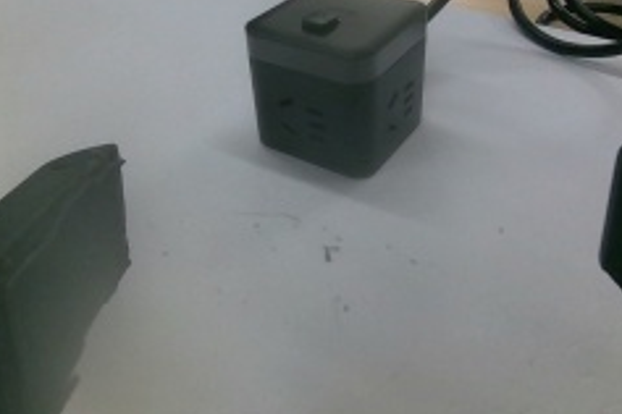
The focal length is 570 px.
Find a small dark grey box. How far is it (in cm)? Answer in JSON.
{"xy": [337, 43], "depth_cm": 21.1}
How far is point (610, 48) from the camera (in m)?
0.289
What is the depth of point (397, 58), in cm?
22.3
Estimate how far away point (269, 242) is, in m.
0.209
